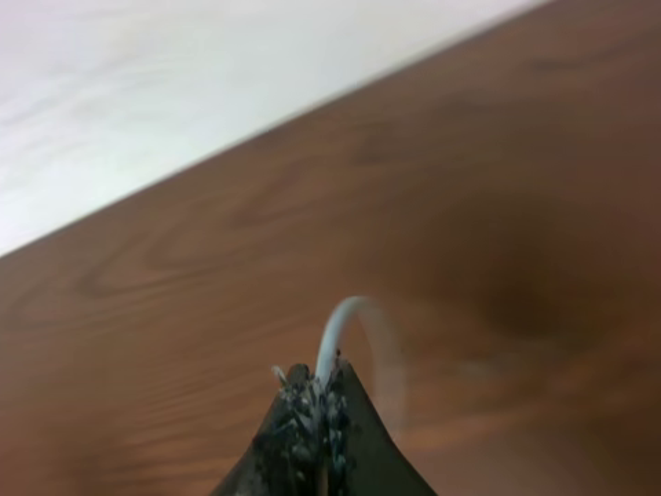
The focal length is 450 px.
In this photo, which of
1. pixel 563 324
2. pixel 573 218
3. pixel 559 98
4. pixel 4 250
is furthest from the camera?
pixel 4 250

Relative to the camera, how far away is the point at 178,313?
0.412 meters

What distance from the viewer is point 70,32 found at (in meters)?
0.359

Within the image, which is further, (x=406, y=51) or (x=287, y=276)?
(x=406, y=51)

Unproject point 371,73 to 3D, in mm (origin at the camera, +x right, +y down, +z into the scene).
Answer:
(41, -178, 458)

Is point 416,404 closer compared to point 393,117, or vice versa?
point 416,404

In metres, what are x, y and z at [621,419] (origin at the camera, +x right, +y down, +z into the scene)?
(0.170, 0.100, 0.267)

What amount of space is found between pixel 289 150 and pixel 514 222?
230 millimetres

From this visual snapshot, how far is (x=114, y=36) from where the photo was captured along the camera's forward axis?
0.369m

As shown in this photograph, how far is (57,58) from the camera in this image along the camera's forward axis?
1.222ft

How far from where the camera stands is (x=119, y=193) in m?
0.513

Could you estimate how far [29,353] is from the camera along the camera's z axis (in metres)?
0.454

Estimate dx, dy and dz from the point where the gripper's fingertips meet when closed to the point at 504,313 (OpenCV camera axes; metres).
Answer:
(0.125, 0.011, 0.221)

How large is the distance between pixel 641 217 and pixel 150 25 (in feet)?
1.333

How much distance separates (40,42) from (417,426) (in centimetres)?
42.4

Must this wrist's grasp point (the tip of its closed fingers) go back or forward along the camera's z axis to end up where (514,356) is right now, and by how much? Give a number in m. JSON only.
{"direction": "forward", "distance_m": 0.207}

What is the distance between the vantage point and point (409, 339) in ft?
1.082

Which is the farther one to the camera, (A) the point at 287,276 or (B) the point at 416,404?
(A) the point at 287,276

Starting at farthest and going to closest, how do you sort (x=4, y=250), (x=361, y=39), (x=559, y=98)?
(x=4, y=250) → (x=361, y=39) → (x=559, y=98)

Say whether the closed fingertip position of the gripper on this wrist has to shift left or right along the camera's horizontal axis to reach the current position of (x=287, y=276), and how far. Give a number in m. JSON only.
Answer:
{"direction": "left", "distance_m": 0.033}

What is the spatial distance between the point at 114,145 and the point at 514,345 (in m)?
0.418

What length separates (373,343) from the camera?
337 mm

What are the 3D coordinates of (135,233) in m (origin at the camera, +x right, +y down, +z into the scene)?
(-0.215, -0.016, 0.483)

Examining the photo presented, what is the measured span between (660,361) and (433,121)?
0.830ft

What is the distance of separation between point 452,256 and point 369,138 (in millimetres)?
150

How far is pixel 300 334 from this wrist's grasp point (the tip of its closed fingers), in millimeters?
269

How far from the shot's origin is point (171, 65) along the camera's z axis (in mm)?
401
